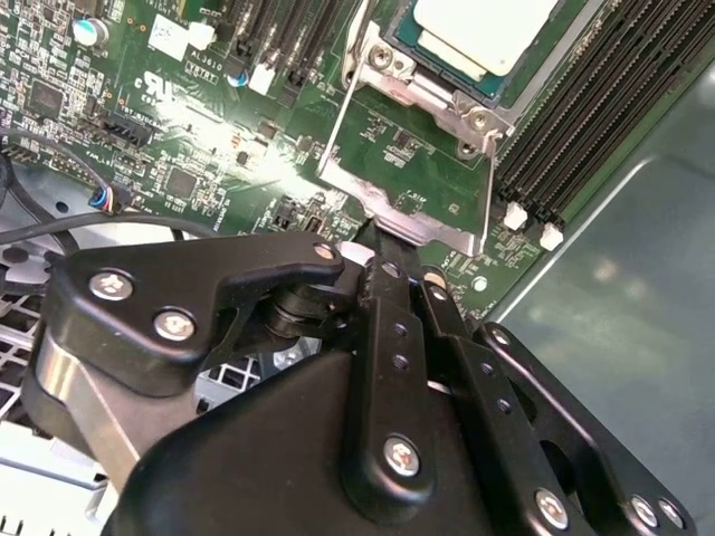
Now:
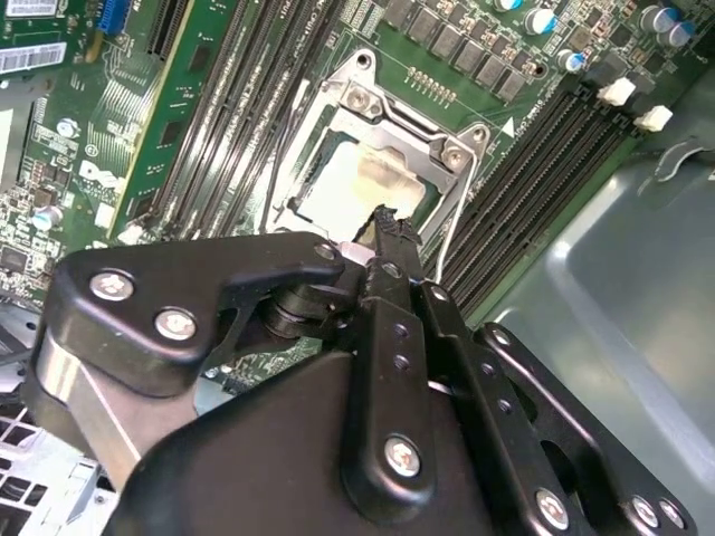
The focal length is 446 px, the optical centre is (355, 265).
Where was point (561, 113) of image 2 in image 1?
out of view
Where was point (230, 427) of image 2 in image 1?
on the gripper
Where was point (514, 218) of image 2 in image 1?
[666, 31]
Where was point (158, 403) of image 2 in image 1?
on the gripper
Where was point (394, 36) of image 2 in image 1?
out of view
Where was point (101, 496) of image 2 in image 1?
hidden
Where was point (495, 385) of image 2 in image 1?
on the gripper
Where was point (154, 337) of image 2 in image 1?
on the gripper
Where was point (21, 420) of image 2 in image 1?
hidden
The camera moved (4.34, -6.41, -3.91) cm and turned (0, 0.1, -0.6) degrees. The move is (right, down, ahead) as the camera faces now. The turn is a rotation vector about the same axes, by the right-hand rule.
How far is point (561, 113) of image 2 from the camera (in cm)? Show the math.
Match in image 1: out of view, so can't triangulate
Estimated depth: about 17.9 cm
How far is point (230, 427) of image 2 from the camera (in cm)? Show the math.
Match in image 1: it moves with the camera, so can't triangulate
Estimated depth: about 6.1 cm
